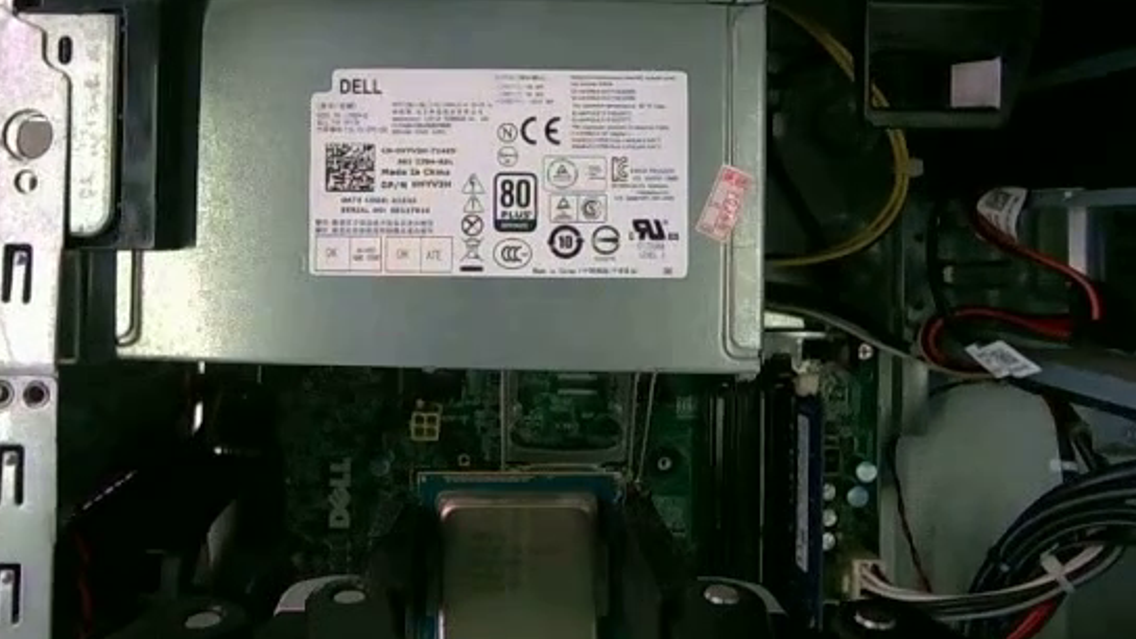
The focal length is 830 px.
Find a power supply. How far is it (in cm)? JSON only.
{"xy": [433, 201], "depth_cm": 17.1}
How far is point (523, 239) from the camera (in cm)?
17.1
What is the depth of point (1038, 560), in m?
0.257
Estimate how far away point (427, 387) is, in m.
0.311
